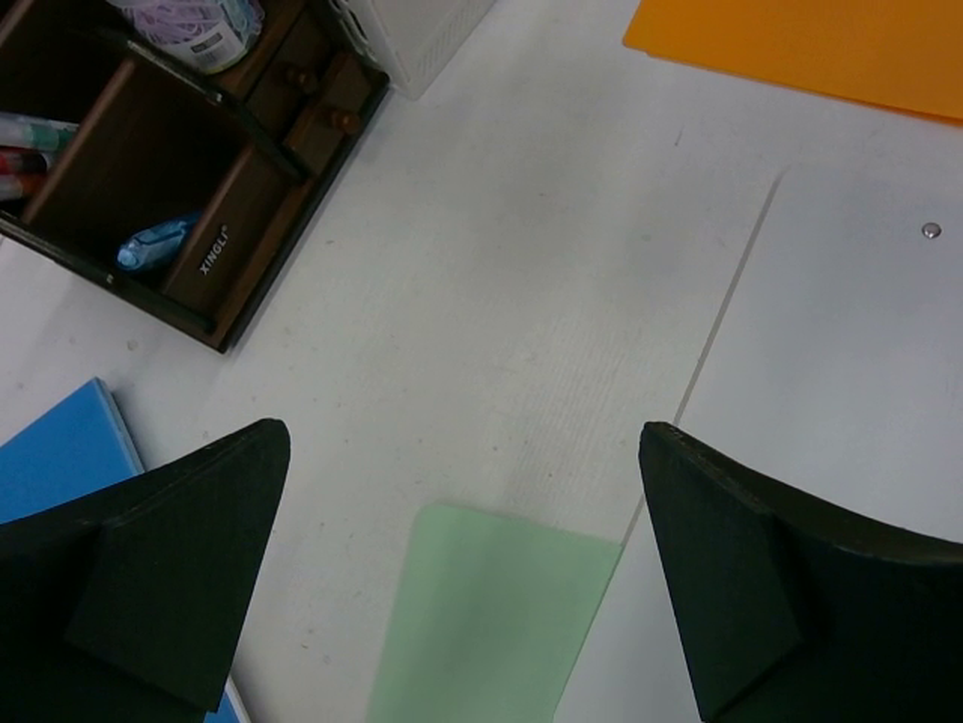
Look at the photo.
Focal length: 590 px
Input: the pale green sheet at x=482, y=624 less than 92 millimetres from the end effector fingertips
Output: No
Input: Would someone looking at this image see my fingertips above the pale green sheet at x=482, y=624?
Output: Yes
